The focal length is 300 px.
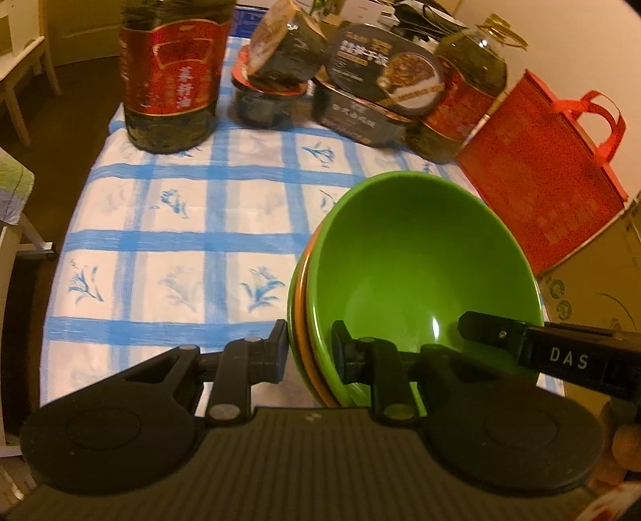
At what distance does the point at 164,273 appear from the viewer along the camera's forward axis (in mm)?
314

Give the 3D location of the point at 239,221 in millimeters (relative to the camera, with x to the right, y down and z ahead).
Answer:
(-95, -41, 375)

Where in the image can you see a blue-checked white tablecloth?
[176, 225]

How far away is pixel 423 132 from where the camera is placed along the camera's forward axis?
53.8cm

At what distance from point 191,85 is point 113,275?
0.837 feet

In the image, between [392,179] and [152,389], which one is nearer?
[152,389]

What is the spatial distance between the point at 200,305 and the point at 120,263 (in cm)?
11.3

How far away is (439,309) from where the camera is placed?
18.9 centimetres

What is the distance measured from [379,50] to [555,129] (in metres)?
0.352

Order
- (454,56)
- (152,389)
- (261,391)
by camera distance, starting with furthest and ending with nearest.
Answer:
(454,56)
(261,391)
(152,389)

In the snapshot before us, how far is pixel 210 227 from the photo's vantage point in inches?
14.15

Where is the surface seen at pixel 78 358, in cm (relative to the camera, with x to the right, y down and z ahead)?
(-25.5, 11.4, 23.4)

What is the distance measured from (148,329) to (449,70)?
60.5 cm

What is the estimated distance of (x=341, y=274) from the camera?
16.8 cm

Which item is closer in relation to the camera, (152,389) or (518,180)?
(152,389)

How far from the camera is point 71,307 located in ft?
0.838

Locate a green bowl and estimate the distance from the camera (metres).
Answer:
(421,261), 0.189 metres

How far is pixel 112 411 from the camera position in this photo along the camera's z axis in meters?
0.051

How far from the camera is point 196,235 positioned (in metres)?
0.349
